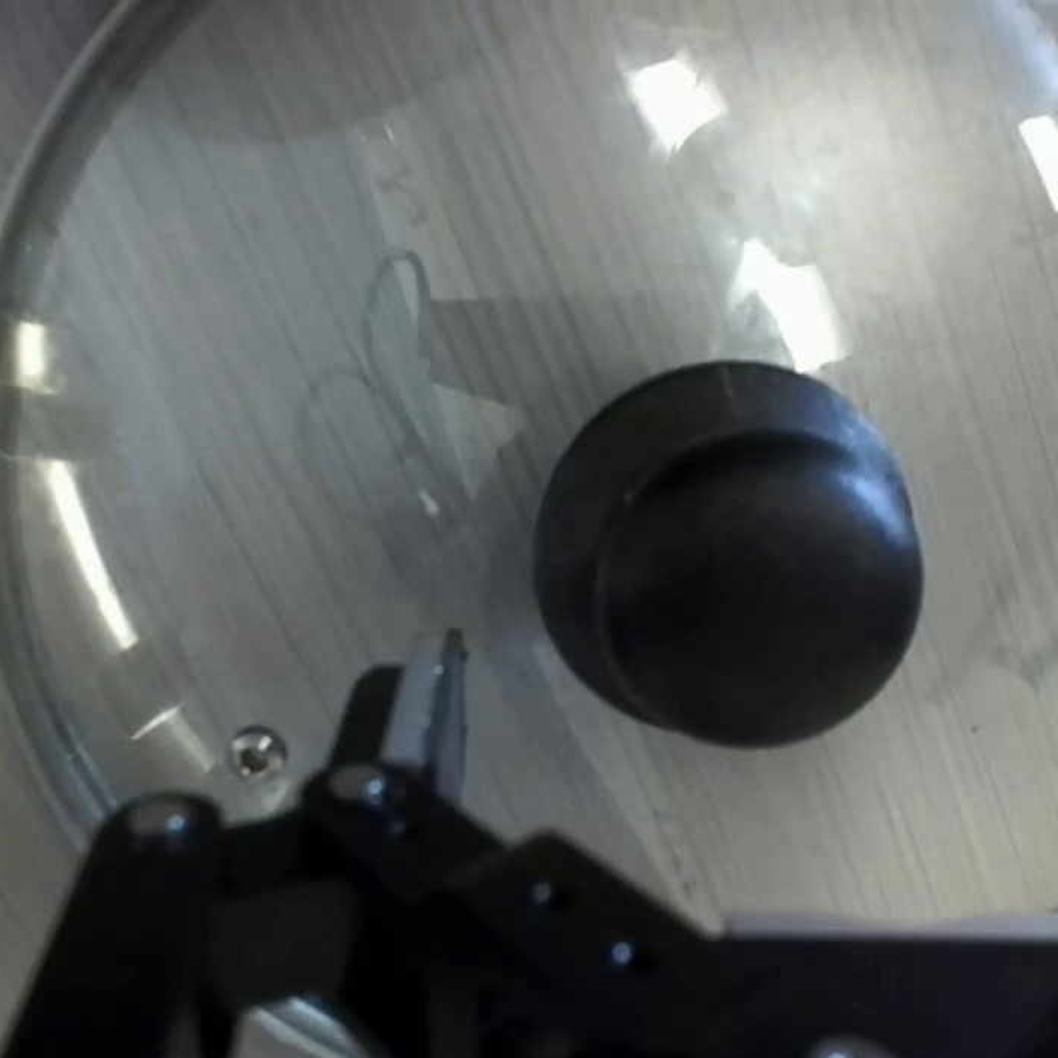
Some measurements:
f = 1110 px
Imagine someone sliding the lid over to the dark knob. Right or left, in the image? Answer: right
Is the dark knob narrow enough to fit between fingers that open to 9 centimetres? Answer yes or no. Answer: yes
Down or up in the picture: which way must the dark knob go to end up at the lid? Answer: up
